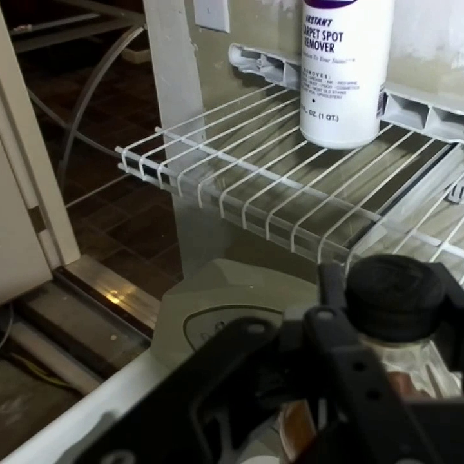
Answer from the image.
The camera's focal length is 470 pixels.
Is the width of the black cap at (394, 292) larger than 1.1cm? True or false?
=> true
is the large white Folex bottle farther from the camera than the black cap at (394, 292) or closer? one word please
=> farther
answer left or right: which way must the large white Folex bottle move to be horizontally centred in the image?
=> left
